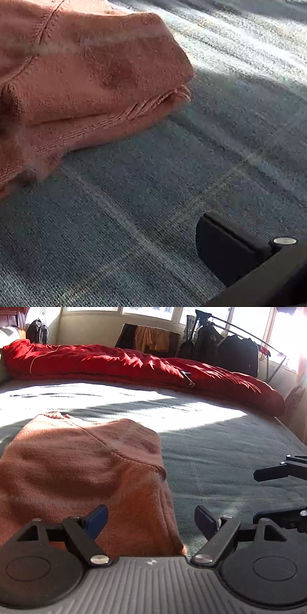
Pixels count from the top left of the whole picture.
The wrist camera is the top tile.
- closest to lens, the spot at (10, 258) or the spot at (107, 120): the spot at (10, 258)
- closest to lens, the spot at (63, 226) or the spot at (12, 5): the spot at (63, 226)
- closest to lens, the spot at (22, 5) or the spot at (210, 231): the spot at (210, 231)
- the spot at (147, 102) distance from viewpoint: 303 mm
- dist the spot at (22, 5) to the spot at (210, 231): 310 mm
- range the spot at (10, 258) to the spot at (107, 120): 113 mm
